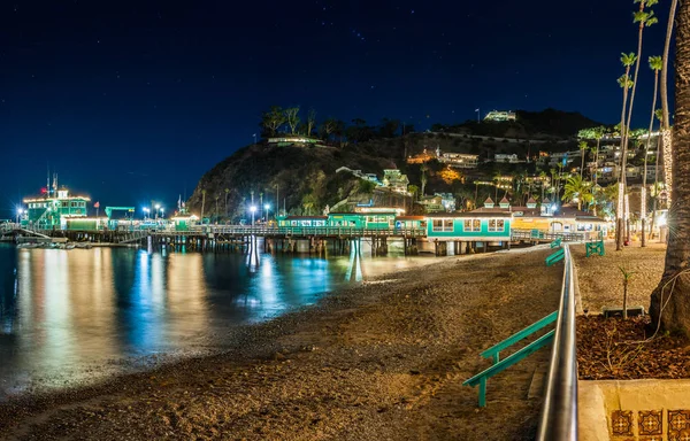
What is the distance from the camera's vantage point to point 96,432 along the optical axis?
938 centimetres

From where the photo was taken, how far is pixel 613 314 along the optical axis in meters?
9.33

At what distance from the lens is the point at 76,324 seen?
22109 mm

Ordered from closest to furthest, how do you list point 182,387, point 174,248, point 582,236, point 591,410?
point 591,410 → point 182,387 → point 582,236 → point 174,248

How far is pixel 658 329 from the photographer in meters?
6.88

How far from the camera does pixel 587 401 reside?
4.49 meters

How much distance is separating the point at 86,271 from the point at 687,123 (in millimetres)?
47572

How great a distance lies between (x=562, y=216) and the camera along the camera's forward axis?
2621 inches

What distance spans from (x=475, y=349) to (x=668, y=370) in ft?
20.1

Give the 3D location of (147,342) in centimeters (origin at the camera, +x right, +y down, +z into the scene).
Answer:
(-680, 422, 1825)

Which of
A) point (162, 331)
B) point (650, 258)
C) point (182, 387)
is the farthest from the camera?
point (650, 258)

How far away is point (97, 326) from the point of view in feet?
70.9

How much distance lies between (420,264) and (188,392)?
116 feet

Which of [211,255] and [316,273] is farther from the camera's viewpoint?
[211,255]

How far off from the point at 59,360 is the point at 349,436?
12338mm

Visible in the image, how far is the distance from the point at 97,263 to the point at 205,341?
136 feet

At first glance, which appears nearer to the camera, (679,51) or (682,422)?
(682,422)

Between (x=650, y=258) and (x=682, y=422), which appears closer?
(x=682, y=422)

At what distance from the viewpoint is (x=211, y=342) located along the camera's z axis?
1778 centimetres

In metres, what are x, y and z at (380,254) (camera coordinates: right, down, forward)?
(4.00, 3.87, 60.38)

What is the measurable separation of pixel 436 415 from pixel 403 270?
3318 centimetres

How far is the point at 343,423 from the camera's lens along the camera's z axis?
801cm

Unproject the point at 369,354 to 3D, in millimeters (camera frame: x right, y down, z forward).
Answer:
(599, 3243, 12812)
